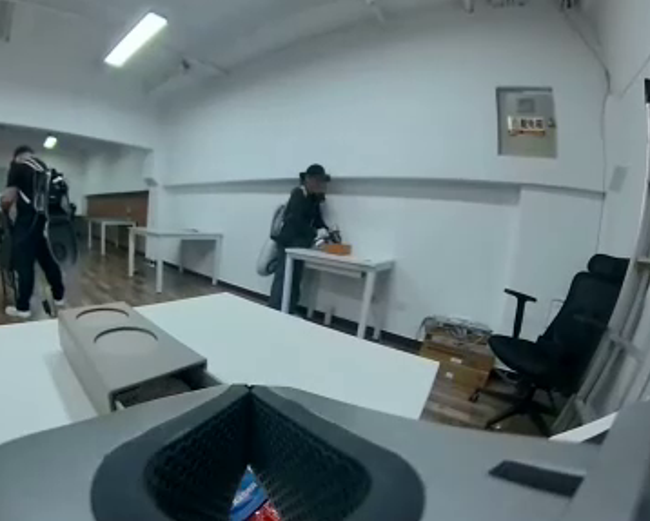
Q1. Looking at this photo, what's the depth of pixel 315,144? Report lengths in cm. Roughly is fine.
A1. 275 centimetres

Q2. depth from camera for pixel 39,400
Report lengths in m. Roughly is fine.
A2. 0.19 metres

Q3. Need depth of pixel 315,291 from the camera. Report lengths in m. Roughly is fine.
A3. 2.93 metres

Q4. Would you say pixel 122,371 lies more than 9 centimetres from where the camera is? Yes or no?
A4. Yes

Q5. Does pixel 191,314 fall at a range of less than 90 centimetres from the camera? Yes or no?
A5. Yes

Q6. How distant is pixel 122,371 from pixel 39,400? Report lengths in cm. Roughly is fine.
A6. 14 centimetres

